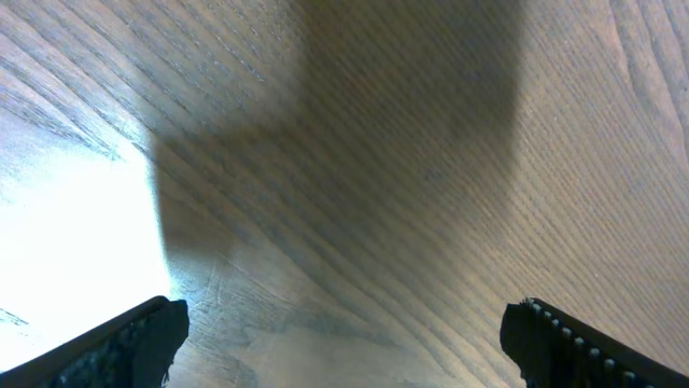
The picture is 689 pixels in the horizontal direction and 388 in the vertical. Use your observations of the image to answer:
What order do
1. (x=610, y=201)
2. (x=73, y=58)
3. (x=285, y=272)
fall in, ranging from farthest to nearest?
(x=610, y=201), (x=285, y=272), (x=73, y=58)

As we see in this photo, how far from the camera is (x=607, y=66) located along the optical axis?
0.177m

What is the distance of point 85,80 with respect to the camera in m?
0.114

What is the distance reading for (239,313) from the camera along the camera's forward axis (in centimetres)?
14.6

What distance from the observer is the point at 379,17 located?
13.8cm

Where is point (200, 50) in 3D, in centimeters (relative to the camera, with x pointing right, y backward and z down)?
(-5.1, -12.2, -5.1)

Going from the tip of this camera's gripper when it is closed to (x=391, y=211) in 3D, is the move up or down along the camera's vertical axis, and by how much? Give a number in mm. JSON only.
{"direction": "up", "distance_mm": 26}

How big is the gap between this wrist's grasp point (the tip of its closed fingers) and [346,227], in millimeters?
60

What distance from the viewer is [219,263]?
0.457 ft

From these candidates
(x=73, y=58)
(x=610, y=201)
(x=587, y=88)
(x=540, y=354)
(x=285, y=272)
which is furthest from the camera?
(x=610, y=201)

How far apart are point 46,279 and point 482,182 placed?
182 millimetres

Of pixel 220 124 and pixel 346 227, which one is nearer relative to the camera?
pixel 220 124

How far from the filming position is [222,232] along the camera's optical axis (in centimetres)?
13.7

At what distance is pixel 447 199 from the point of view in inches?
6.48

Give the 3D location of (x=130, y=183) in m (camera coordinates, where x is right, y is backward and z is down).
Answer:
(-0.077, -0.124, -0.004)

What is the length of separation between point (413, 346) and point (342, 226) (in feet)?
0.253

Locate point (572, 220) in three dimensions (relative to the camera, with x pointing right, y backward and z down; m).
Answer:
(0.125, -0.192, 0.014)

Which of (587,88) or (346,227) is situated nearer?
(346,227)

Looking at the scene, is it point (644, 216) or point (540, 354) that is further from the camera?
point (644, 216)

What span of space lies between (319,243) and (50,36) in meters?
0.115

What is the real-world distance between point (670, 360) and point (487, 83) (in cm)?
25.5

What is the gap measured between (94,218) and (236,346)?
0.075 metres

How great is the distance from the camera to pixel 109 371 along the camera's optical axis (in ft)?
0.232

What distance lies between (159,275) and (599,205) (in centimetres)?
22.4

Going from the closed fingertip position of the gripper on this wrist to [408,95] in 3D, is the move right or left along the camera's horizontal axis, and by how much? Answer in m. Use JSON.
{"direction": "right", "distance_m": 0.027}

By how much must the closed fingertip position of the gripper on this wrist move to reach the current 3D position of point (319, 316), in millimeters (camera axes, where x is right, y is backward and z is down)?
(-11, -62, 21)

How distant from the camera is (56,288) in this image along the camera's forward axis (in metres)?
0.124
